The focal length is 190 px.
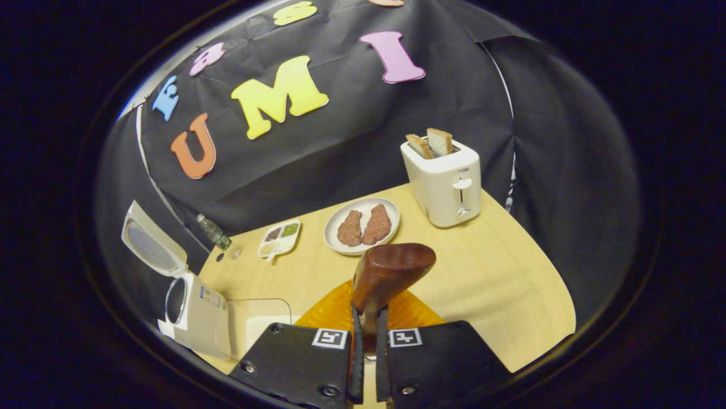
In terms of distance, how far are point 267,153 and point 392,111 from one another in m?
0.508

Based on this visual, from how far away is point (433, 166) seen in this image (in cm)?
30.0

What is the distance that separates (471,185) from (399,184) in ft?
1.460

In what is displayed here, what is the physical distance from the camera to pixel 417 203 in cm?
47.5

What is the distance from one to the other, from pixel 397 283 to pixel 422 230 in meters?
0.343

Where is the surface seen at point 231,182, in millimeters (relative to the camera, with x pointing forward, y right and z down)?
(649, -596, -125)

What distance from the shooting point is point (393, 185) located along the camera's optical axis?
0.732m

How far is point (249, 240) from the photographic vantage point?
61.7 cm

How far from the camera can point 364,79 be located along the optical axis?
501 mm

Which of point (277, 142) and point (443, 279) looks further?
point (277, 142)

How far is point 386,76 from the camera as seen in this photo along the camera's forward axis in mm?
495

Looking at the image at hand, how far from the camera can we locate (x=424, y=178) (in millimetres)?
318

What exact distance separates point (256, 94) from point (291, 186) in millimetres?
478

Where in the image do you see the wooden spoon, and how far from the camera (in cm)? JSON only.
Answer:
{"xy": [391, 270], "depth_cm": 6.6}

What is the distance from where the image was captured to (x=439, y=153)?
37.3 centimetres

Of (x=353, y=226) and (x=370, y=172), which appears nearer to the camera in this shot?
(x=353, y=226)

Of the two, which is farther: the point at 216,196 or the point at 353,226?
the point at 216,196

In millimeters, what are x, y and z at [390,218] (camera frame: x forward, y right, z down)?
(450, 64, 34)
